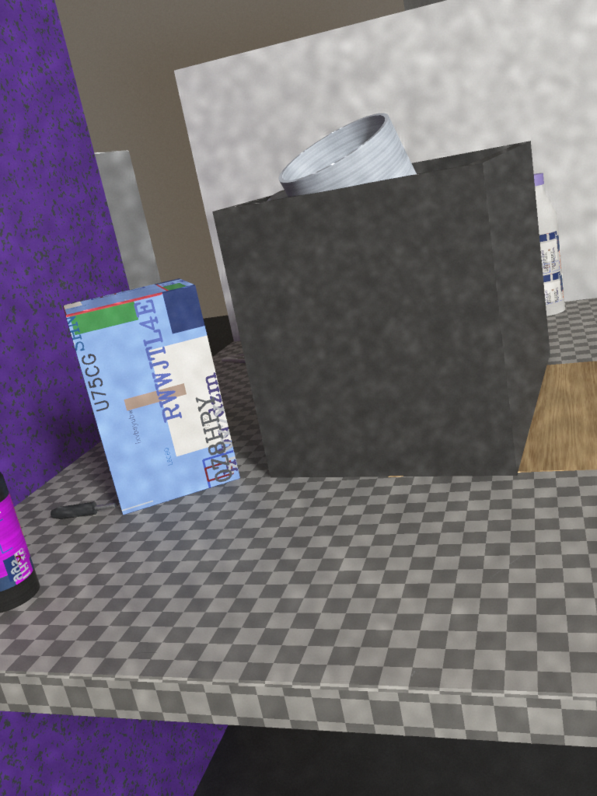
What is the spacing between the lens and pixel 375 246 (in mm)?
519

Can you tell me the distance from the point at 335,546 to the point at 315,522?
0.040 m

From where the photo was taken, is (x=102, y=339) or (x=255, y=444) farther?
(x=255, y=444)

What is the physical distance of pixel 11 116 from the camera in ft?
3.143

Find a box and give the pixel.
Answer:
(153, 392)

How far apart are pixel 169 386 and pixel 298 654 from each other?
0.884 ft

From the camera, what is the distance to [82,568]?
0.530m

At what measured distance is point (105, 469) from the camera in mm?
716

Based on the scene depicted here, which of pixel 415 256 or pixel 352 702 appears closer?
pixel 352 702

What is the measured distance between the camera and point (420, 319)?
525mm

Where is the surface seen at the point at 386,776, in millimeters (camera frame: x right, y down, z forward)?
(143, 616, 1208)

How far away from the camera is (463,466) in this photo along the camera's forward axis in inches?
21.73

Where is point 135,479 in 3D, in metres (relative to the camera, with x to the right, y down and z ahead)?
(-0.132, 0.066, 0.601)

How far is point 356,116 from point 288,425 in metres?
0.604

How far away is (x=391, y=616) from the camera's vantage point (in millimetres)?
406

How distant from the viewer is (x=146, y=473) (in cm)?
60.3

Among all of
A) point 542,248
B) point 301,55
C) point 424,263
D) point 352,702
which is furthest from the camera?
point 301,55

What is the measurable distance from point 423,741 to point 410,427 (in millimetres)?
913
